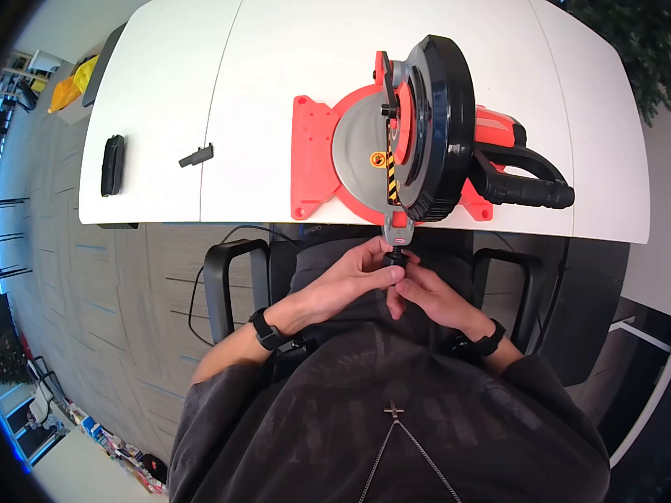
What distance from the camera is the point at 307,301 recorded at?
0.311 m

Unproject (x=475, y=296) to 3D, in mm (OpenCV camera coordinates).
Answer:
(335, 112, 547)

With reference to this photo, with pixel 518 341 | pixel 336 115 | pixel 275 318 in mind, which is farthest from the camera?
pixel 518 341

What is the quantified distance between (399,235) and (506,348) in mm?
252

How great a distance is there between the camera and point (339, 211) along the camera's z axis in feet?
1.072

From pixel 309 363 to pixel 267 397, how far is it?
7.3 centimetres

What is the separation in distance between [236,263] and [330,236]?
2.919 feet

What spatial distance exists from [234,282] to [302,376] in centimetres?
104.4

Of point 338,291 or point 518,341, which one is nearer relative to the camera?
point 338,291

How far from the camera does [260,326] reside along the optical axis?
32.9 cm

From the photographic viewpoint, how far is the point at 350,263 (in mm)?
317

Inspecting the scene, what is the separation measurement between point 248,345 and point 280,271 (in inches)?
10.34

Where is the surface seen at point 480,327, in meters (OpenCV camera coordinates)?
(0.201, 0.109, 0.309)

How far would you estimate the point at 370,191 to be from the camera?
0.917 feet

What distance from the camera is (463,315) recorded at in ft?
0.997

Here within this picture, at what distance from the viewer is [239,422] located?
22.7cm

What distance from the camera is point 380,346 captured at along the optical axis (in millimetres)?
349

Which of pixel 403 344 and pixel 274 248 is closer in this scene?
pixel 403 344

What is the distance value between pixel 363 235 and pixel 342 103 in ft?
0.756

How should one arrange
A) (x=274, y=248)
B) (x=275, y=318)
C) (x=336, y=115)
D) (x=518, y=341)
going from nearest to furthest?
(x=336, y=115), (x=275, y=318), (x=518, y=341), (x=274, y=248)

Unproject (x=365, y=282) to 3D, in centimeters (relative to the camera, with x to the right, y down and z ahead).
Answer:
(3.4, 3.5, 29.3)

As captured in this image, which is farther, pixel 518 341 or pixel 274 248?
pixel 274 248

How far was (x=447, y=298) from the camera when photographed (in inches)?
12.01
